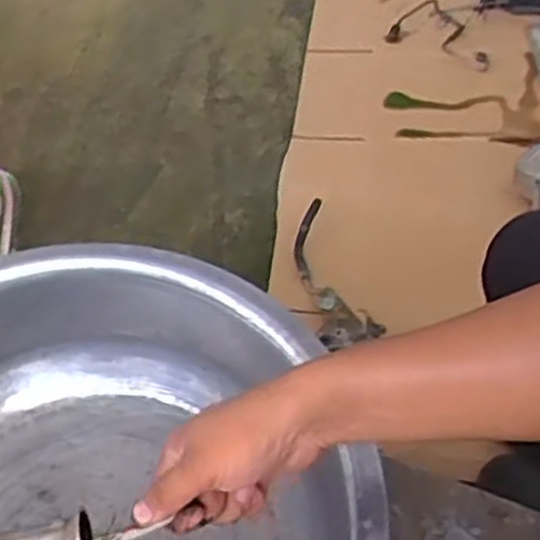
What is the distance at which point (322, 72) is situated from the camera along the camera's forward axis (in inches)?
65.12

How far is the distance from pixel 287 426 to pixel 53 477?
0.363m

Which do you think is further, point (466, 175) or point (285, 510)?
point (466, 175)

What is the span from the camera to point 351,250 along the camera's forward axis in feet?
5.320

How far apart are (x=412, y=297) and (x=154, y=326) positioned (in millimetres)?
962

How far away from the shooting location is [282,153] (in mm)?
1557

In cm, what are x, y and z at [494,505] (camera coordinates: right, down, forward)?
(19.4, 20.4, 73.0)

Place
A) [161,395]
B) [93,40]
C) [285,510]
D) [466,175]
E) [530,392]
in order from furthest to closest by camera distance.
[93,40], [466,175], [161,395], [285,510], [530,392]

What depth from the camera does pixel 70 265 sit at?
0.748 meters

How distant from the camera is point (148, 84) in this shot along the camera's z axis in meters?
1.731

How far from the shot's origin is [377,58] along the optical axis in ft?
5.487

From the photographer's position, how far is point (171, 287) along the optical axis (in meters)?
0.747

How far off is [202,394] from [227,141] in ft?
2.857

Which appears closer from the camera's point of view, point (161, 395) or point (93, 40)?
point (161, 395)

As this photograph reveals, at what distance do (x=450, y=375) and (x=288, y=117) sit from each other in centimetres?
117.2

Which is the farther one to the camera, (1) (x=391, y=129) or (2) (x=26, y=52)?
(2) (x=26, y=52)

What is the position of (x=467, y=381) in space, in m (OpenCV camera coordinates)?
(0.116, 0.066, 0.497)

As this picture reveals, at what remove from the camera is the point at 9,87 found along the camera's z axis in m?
1.892

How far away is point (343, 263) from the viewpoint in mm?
1630

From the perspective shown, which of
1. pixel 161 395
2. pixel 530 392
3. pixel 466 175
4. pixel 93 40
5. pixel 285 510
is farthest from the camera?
pixel 93 40

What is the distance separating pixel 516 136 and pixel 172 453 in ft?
3.721

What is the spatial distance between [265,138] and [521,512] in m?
1.000

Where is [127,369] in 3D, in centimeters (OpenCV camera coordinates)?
(-13.7, 9.6, 78.3)
